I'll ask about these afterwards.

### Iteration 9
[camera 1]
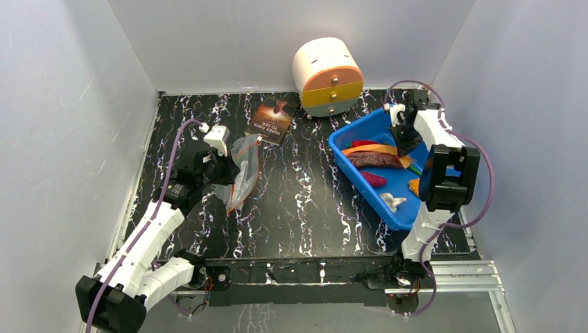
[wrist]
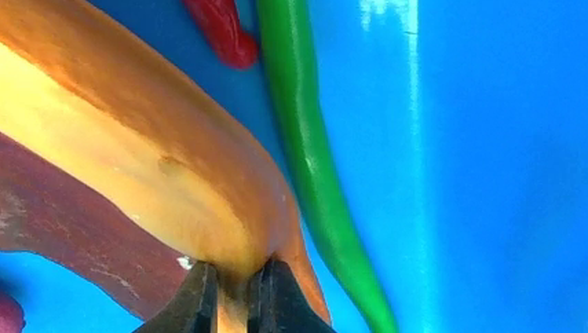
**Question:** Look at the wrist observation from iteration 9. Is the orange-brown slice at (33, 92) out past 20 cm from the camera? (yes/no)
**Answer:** No


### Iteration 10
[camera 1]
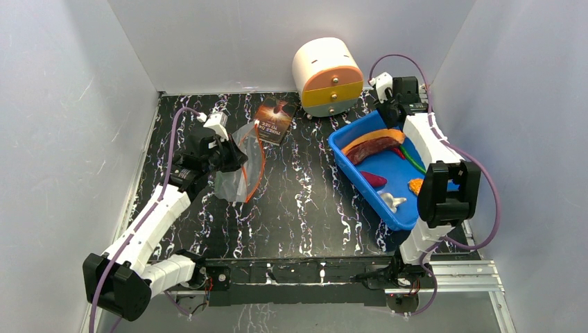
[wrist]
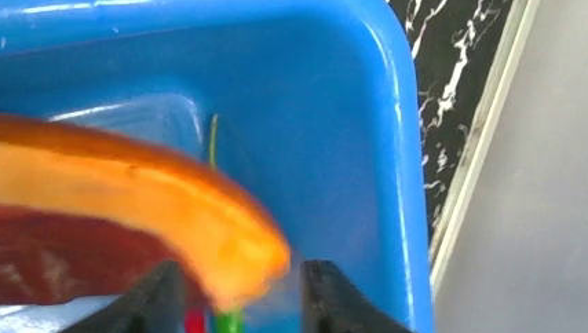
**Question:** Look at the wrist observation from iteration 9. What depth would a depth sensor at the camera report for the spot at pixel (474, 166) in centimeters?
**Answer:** Approximately 19.9 cm

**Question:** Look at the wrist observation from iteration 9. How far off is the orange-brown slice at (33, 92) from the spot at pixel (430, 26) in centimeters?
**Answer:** Approximately 10.8 cm

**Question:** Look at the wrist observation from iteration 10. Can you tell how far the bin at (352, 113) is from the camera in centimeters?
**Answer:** Approximately 20.8 cm

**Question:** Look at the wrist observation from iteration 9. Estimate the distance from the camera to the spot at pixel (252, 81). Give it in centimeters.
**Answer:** Approximately 17.4 cm

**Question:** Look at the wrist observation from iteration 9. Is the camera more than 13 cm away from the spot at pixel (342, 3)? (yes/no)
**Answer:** Yes

